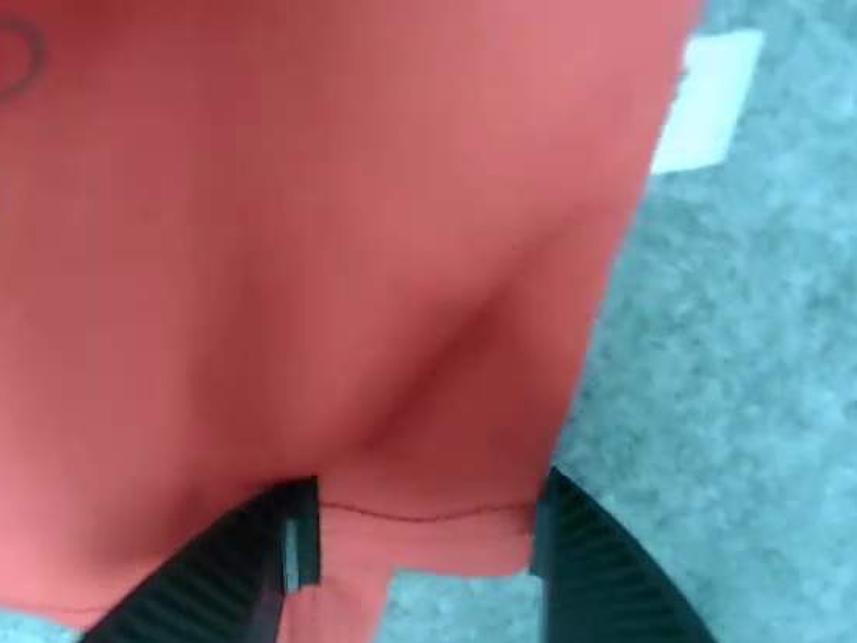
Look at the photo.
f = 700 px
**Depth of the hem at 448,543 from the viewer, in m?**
~0.12 meters.

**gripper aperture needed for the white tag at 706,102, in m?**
~0.01 meters.

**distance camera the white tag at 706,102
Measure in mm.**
~108 millimeters.

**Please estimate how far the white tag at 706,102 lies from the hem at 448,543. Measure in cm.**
~8 centimeters.

